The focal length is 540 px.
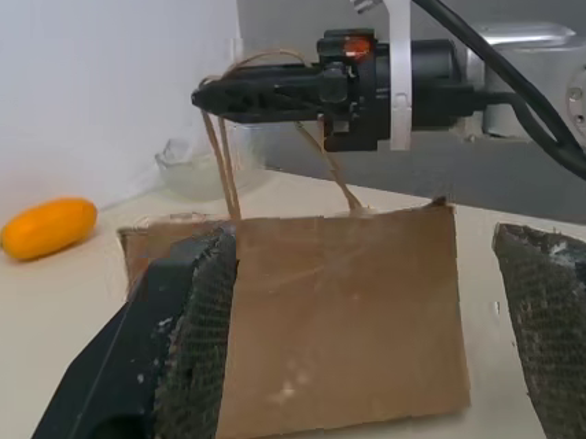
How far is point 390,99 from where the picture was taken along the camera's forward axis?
0.802 feet

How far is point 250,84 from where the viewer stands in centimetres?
24.8

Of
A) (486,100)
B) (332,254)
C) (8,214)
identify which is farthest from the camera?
(8,214)

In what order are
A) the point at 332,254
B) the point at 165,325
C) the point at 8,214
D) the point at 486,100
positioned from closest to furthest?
the point at 165,325 → the point at 486,100 → the point at 332,254 → the point at 8,214

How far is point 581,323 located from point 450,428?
283 mm

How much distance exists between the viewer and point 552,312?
0.078 meters

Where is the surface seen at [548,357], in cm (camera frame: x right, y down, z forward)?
(3.8, 2.1, 8.0)

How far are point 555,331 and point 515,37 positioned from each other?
8.01 inches

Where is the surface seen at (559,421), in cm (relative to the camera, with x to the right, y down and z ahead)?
(3.9, 3.0, 7.8)

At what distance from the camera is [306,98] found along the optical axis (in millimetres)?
246

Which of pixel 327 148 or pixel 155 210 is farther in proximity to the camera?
pixel 155 210

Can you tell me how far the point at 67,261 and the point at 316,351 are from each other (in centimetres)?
39.8

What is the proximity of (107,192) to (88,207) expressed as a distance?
9.4 cm

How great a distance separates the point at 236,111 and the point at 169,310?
19.5 centimetres

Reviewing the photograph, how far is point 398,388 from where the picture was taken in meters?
0.314

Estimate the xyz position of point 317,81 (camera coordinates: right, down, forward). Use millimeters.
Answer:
(11, -62, 241)

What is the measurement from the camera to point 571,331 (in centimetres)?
7.2

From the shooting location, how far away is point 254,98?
250mm

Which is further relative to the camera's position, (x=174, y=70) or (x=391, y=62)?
(x=174, y=70)

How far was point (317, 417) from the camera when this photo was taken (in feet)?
1.035

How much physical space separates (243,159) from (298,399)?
479mm

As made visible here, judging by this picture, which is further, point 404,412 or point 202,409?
point 404,412

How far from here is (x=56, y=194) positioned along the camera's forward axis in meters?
0.691
